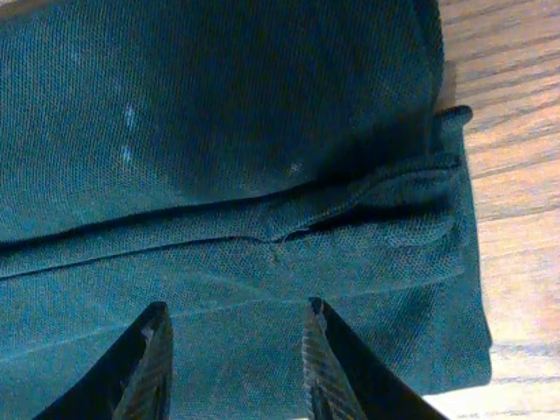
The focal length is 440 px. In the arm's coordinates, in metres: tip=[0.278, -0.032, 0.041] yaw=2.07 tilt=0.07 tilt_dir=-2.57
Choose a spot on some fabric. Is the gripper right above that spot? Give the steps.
Fabric: at (173, 142)
Where the gripper would land: (235, 227)
Gap right in the image: about -0.019 m
Gap up in the image: about 0.028 m
Image right, in the arm's axes = (cos(yaw), sin(yaw)) = (cos(2.07), sin(2.07)) = (-0.479, 0.878)
Image up, in the arm's axes = (-sin(yaw), cos(yaw)) = (-0.878, -0.479)
Move = gap right * image right + gap up * image up = -0.019 * (-0.479, 0.878) + 0.028 * (-0.878, -0.479) = (-0.015, -0.030) m
Goal = tip + move = (0.278, -0.032) + (-0.015, -0.030) = (0.263, -0.062) m
Distance to move = sqrt((-0.015)^2 + (-0.030)^2) = 0.034 m
Lined up (within 0.02 m)? 0.034 >= 0.02, so no
